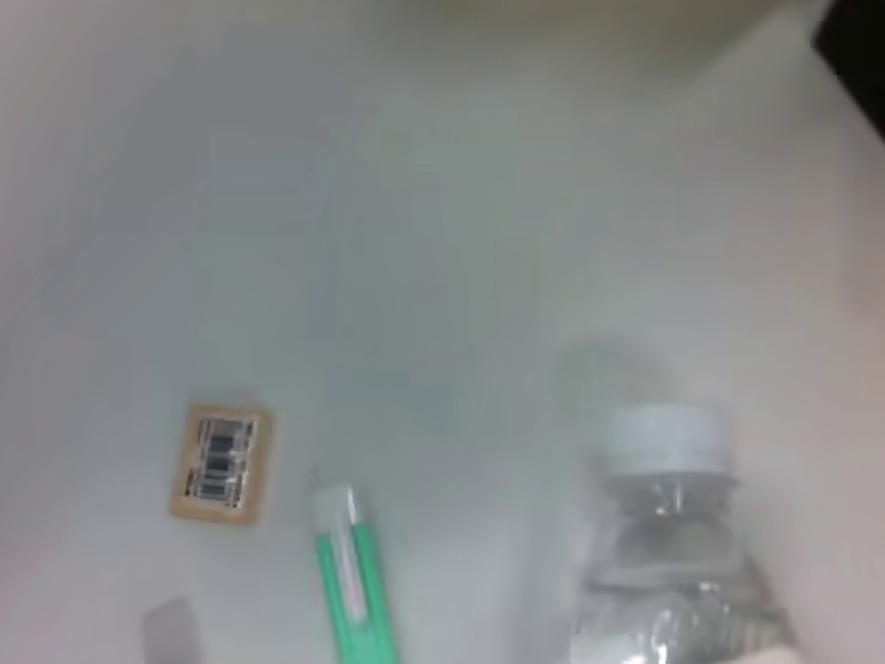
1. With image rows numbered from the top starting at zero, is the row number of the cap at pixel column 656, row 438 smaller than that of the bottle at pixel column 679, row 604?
Yes.
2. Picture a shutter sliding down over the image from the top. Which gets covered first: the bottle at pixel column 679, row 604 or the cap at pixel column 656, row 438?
The cap.
